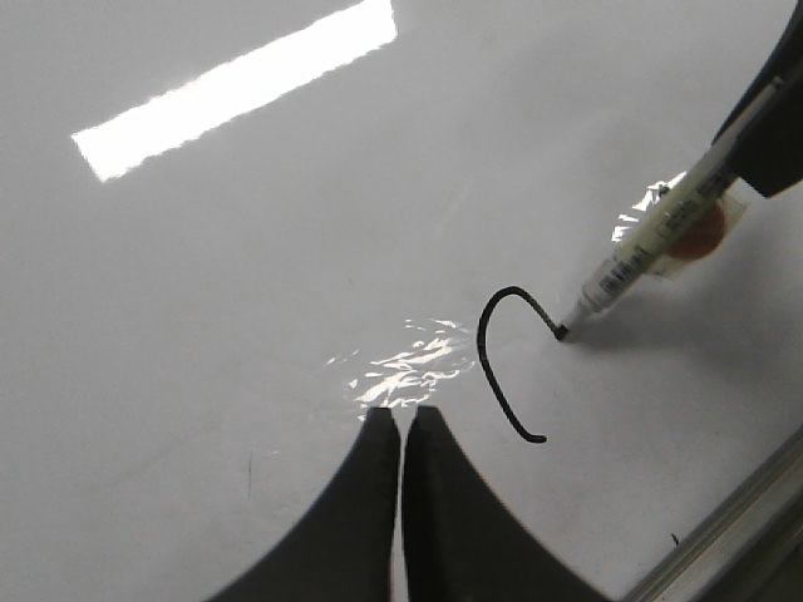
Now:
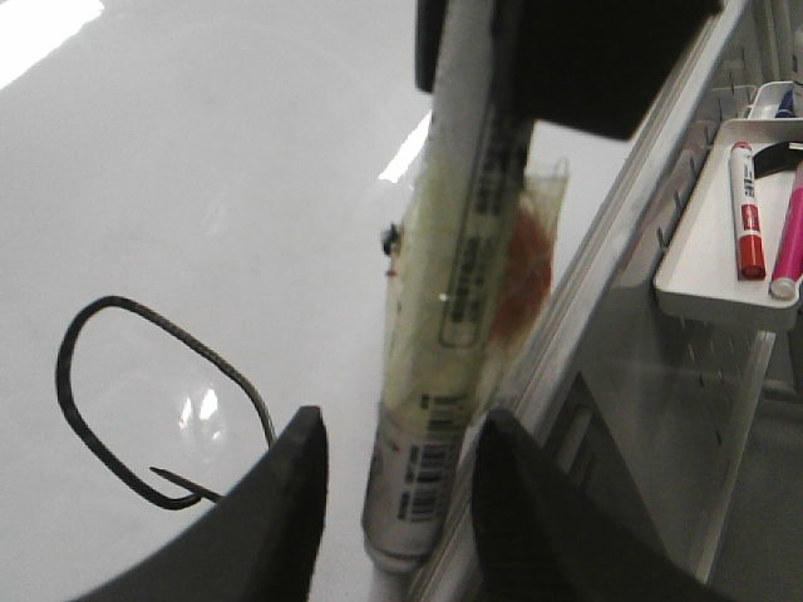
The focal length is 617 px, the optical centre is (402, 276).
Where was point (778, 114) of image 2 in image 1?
out of view
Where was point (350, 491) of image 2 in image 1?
[641, 482]
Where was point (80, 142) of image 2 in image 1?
[519, 180]
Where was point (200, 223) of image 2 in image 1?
[580, 255]
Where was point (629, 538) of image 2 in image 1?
on the gripper
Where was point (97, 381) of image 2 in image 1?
[498, 340]
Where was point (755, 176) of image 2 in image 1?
out of view
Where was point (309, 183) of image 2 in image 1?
hidden
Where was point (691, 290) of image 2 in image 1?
out of view
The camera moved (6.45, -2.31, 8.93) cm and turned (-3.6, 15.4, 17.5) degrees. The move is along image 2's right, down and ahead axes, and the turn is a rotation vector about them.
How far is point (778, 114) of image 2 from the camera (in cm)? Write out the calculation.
Match in image 1: out of view, so can't triangulate
Depth ≈ 57.6 cm
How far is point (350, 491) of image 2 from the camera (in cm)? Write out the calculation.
Match in image 1: (641, 482)
Lens distortion: small
Without the rotation = (641, 482) rotated by (3.6, -15.4, -17.5) degrees = (504, 377)
Parallax in x = 504 - 350 = 154 px
Pixels from centre = 504 - 402 = 102 px
Depth = (focal length * move right - pixels from centre * move ahead) / parallax = (617 * 6.45 - 102 * 8.93) / 154 = (3979.65 - 910.86) / 154 = 3068.79 / 154 = 19.9 cm
